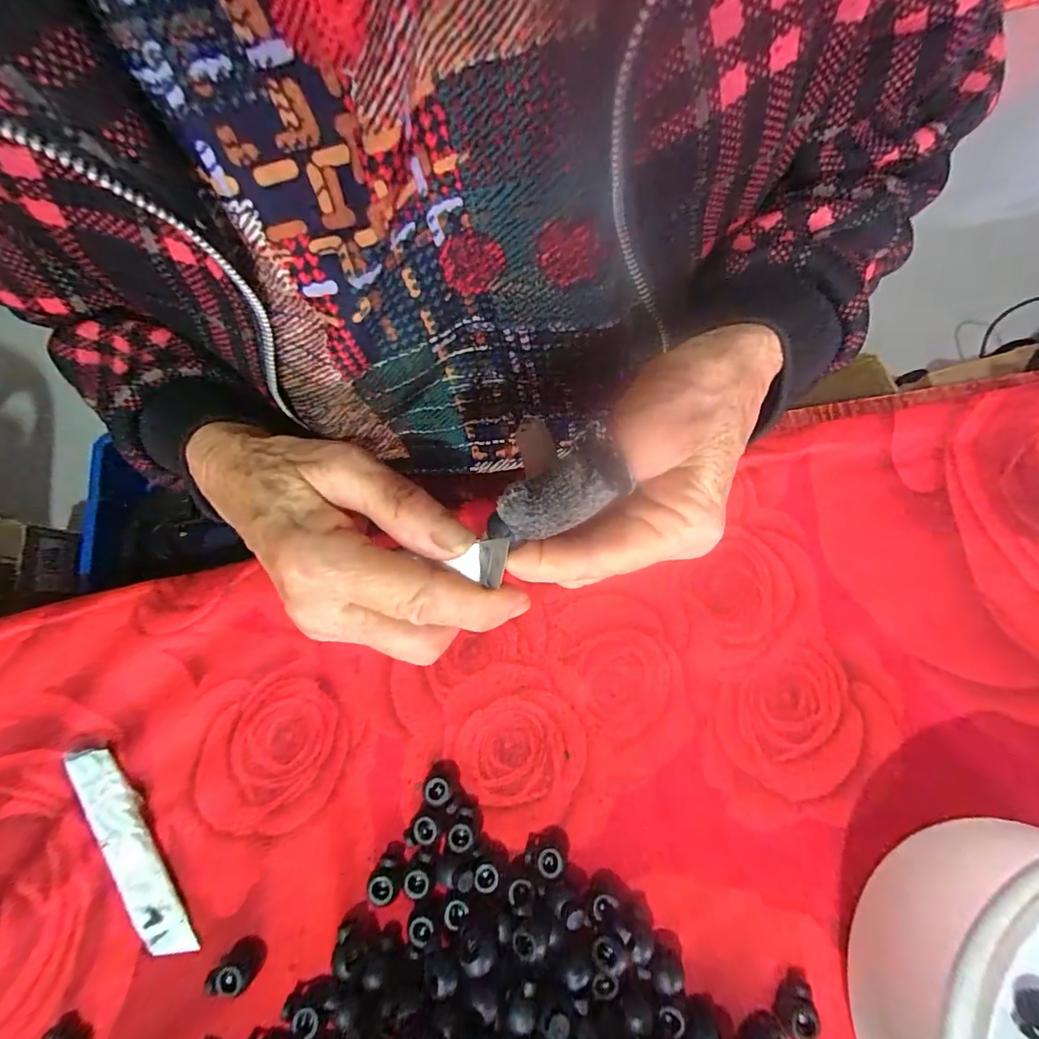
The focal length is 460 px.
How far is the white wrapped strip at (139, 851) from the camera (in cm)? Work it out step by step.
Endpoints: (86, 748), (176, 955)
Actual span ≈ 10.4 cm
Span in pixels = √((176 − 86)² + (955 − 748)²) = 226 px
Depth = focal length × actual span / span in pixels = 460 × 10.4 / 226 = 21.2 cm
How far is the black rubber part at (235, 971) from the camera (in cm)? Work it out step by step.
Endpoints: (259, 937), (213, 996)
Actual span ≈ 3.3 cm
Span in pixels = √((259 − 213)² + (996 − 937)²) = 75 px
Depth = focal length × actual span / span in pixels = 460 × 3.3 / 75 = 20.2 cm
